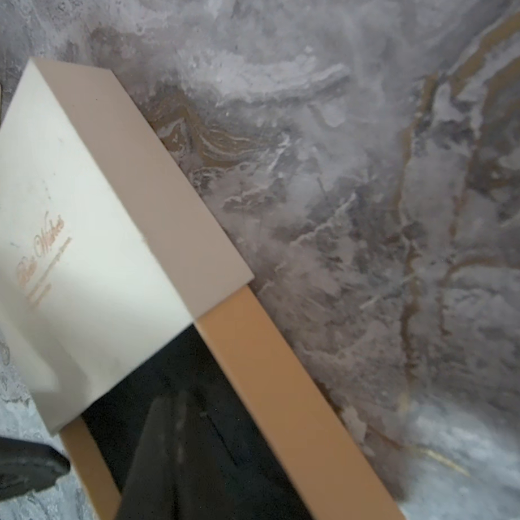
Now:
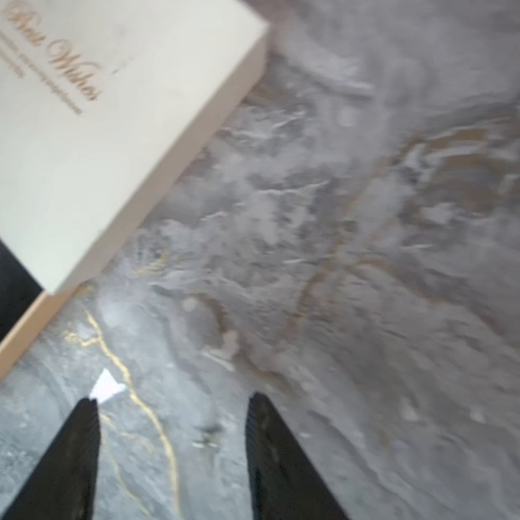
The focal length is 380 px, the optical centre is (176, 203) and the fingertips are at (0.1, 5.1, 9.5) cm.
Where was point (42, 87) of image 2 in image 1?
[56, 268]
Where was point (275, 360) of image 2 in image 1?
[416, 429]
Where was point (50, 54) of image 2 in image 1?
[39, 254]
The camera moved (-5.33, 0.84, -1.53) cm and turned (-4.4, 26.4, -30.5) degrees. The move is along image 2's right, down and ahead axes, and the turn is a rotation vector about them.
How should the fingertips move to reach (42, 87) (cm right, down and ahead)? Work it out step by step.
Match in image 1: (56, 268)
Lens distortion: small
Without the rotation = (56, 268) rotated by (4.4, -26.4, 30.5) degrees = (-196, 106)
Disparity in x = -196 - 42 = -238 px
Pixels from centre = -196 - 176 = -372 px
Depth = (focal length × move right - pixels from centre × move ahead) / disparity = (380 × (-5.33) - (-372) × (-1.53)) / (-238) = (-2025.4 - 569.16) / (-238) = -2594.56 / (-238) = 10.9 cm
Right of the camera ≈ -3.8 cm
Down from the camera ≈ -3.1 cm
From the fingertips = (right, down, depth) - fingertips = (-3.8, -3.1, 10.9) - (0.1, 5.1, 9.5) = (-3.9, -8.2, 1.4) cm
Between the fingers? no
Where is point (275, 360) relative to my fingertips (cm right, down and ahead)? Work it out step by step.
Match in image 1: (416, 429)
Lens distortion: small
Without the rotation = (416, 429) rotated by (4.4, -26.4, 30.5) degrees = (102, 409)
Disparity in x = 102 - 275 = -173 px
Pixels from centre = 102 - 176 = -74 px
Depth = (focal length × move right - pixels from centre × move ahead) / disparity = (380 × (-5.33) - (-74) × (-1.53)) / (-173) = (-2025.4 - 113.22) / (-173) = -2138.62 / (-173) = 12.4 cm
Right of the camera ≈ 3.2 cm
Down from the camera ≈ 4.8 cm
From the fingertips = (right, down, depth) - fingertips = (3.2, 4.8, 12.4) - (0.1, 5.1, 9.5) = (3.1, -0.3, 2.9) cm
Between the fingers? no
